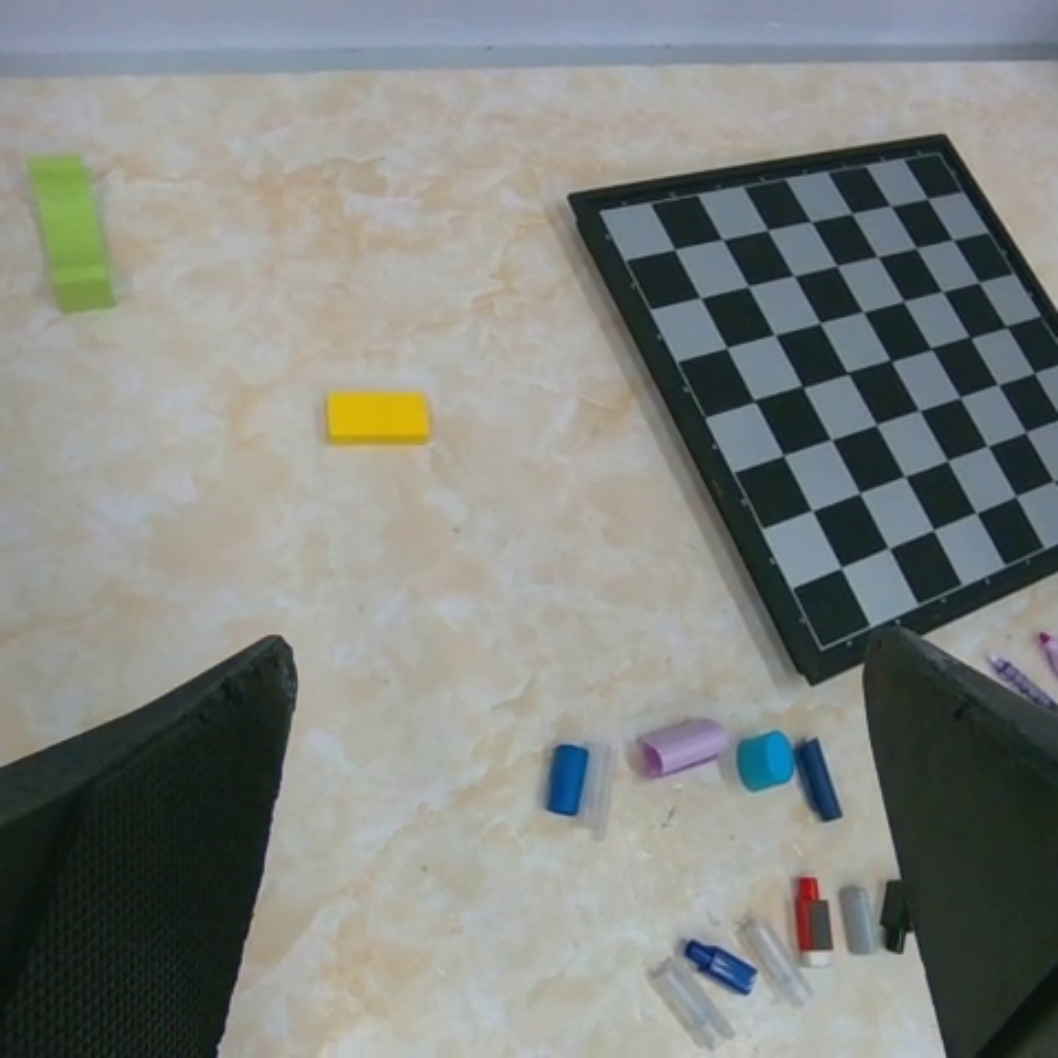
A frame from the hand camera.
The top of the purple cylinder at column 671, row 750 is 2cm above the tabletop.
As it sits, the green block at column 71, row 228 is 2cm tall.
